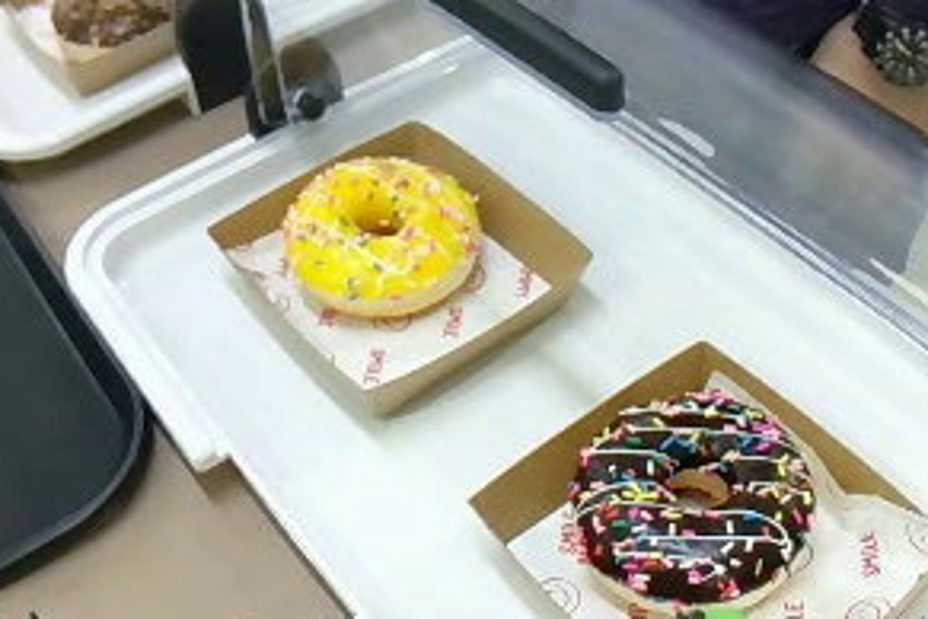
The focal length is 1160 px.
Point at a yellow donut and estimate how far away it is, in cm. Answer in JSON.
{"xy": [384, 228], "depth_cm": 53.3}
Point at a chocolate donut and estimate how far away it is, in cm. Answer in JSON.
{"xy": [687, 499], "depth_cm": 40.9}
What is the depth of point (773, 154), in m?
0.334
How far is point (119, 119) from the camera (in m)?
0.635
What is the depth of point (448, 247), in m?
0.510
